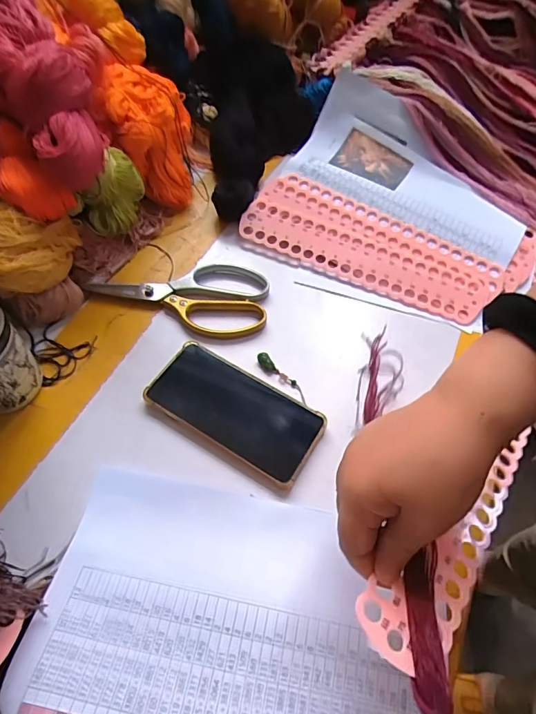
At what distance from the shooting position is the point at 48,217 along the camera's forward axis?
443 millimetres

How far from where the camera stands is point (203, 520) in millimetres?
365

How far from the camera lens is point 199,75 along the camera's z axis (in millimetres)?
656

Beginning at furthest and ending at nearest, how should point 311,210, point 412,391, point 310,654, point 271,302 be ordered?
point 311,210
point 271,302
point 412,391
point 310,654

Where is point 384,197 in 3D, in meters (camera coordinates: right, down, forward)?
(0.147, -0.202, 0.555)

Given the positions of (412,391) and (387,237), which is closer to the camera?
(412,391)

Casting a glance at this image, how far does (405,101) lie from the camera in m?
0.608

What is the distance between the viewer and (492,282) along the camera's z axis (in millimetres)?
516

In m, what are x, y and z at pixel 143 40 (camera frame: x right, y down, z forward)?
(-0.166, -0.422, 0.584)

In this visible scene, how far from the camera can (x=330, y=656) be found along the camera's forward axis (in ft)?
1.043

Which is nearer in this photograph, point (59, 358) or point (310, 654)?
point (310, 654)

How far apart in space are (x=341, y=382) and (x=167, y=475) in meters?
0.191

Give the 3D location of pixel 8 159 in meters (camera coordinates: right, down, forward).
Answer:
(-0.251, -0.192, 0.424)

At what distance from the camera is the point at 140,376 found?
1.426 ft

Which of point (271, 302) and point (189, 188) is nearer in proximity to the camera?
point (271, 302)

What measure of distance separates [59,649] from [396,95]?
726 mm

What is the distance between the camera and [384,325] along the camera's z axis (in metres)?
0.490

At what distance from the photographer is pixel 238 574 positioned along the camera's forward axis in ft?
1.130

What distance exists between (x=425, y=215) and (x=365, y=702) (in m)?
0.497

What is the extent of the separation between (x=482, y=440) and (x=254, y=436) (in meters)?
0.214

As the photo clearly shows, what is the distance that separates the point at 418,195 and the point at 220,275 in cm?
27.2

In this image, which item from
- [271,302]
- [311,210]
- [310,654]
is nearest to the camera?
[310,654]

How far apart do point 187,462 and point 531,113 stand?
71.9cm
